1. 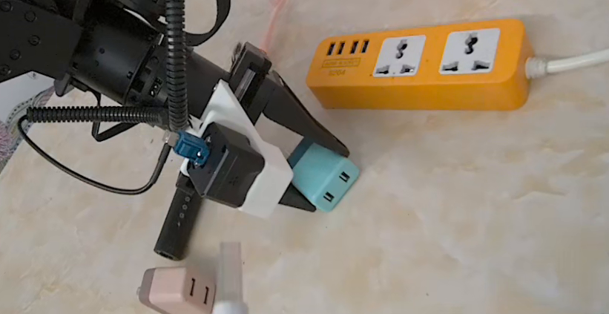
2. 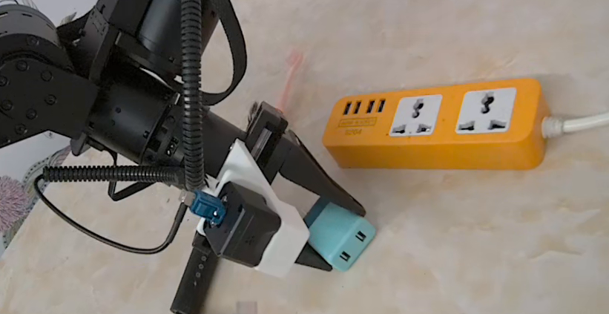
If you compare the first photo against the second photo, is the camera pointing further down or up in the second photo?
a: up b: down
a
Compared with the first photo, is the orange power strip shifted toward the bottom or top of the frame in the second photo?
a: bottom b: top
a
